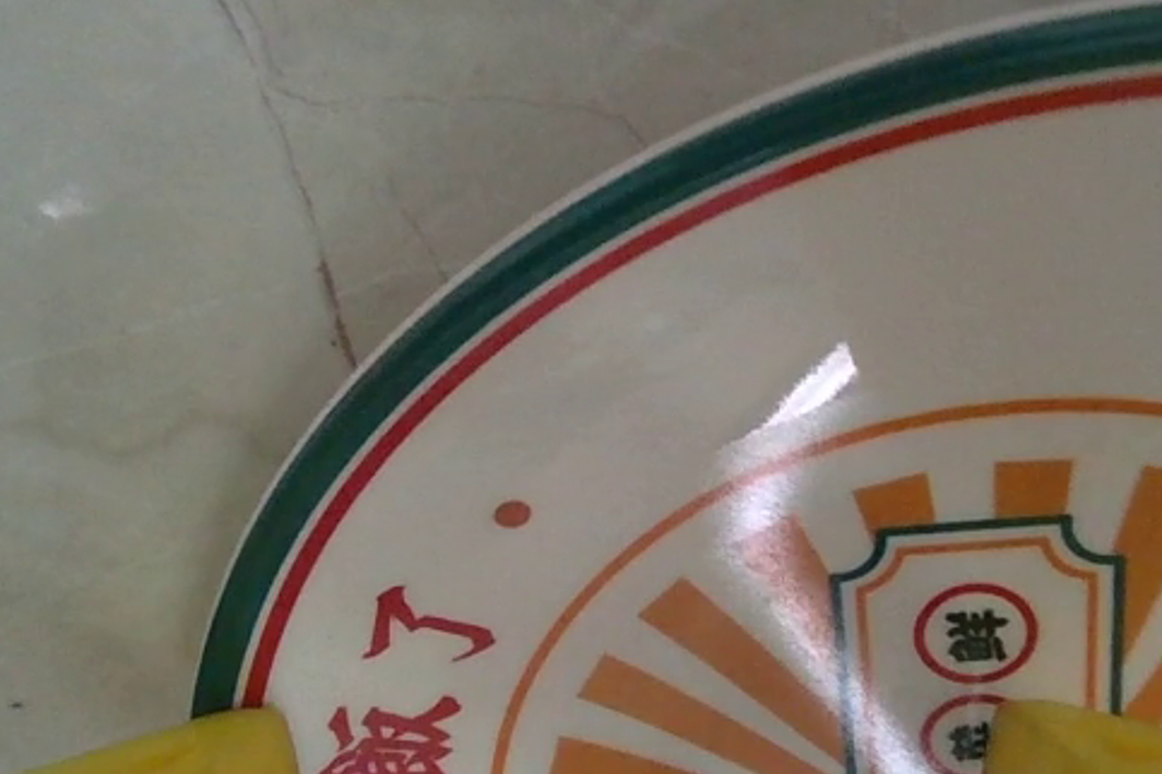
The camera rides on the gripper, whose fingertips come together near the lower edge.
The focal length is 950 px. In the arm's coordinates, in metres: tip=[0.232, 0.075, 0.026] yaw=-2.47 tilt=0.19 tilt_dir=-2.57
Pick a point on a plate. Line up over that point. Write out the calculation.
Plate: at (968, 380)
Where the gripper would land: (636, 746)
Gap right in the image ≈ 0.028 m
Gap up in the image ≈ 0.039 m
Image right, in the arm's axes = (cos(yaw), sin(yaw)) = (cos(-2.47), sin(-2.47)) = (-0.783, -0.622)
Image up, in the arm's axes = (-sin(yaw), cos(yaw)) = (0.622, -0.783)
Move = gap right * image right + gap up * image up = 0.028 * (-0.783, -0.622) + 0.039 * (0.622, -0.783) = (0.002, -0.048) m
Target = tip + move = (0.232, 0.075) + (0.002, -0.048) = (0.234, 0.027) m
Length of the move = sqrt(0.002^2 + (-0.048)^2) = 0.048 m
Lined up before moving (within 0.02 m)? 0.048 >= 0.02, so no
